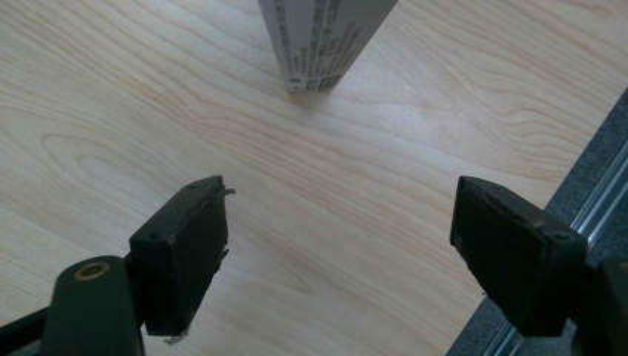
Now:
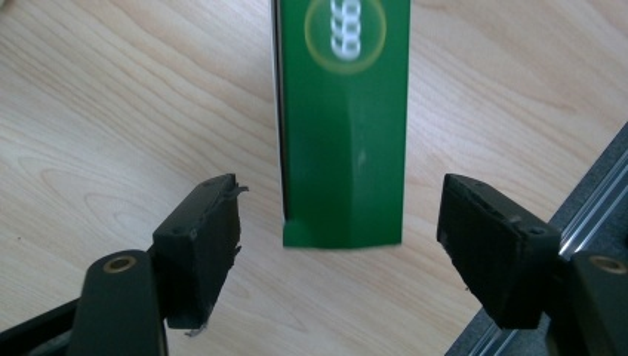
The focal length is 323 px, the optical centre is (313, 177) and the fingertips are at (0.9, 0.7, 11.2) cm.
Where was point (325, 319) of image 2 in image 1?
[331, 276]
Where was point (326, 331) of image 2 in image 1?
[333, 291]
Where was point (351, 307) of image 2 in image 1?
[361, 260]
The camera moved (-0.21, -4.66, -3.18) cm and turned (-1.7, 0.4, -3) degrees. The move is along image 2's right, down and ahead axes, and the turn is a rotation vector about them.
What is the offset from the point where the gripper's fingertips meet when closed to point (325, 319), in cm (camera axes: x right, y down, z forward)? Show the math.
Same point in image 1: (331, 276)
Lens distortion: small
Without the rotation = (331, 276) rotated by (1.7, -0.4, 3) degrees = (324, 266)
Disparity in y = 266 − 319 = -53 px
Pixels from centre = 266 − 177 = 89 px
Depth = (focal length × move down − pixels from centre × move ahead) / disparity = (323 × (-4.66) − 89 × (-3.18)) / (-53) = (-1505.18 − (-283.02)) / (-53) = -1222.16 / (-53) = 23.1 cm
Right of the camera = (x − centre x) × depth / focal length = (325 − 313) × 23.1 / 323 = 0.9 cm
Down from the camera = (y − centre y) × depth / focal length = (319 − 177) × 23.1 / 323 = 10.2 cm
From the fingertips = (right, down, depth) − fingertips = (0.9, 10.2, 23.1) − (0.9, 0.7, 11.2) = (0.0, 9.5, 11.9) cm
Is that point where the fingertips would close? no
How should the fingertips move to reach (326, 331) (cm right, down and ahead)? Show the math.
Same point in image 1: (333, 291)
Lens distortion: small
Without the rotation = (333, 291) rotated by (1.7, -0.4, 3) degrees = (325, 281)
Disparity in y = 281 − 331 = -50 px
Pixels from centre = 281 − 177 = 104 px
Depth = (focal length × move down − pixels from centre × move ahead) / disparity = (323 × (-4.66) − 104 × (-3.18)) / (-50) = (-1505.18 − (-330.72)) / (-50) = -1174.46 / (-50) = 23.5 cm
Right of the camera = (x − centre x) × depth / focal length = (326 − 313) × 23.5 / 323 = 0.9 cm
Down from the camera = (y − centre y) × depth / focal length = (331 − 177) × 23.5 / 323 = 11.2 cm
From the fingertips = (right, down, depth) − fingertips = (0.9, 11.2, 23.5) − (0.9, 0.7, 11.2) = (0.0, 10.5, 12.3) cm
Is that point where the fingertips would close? no
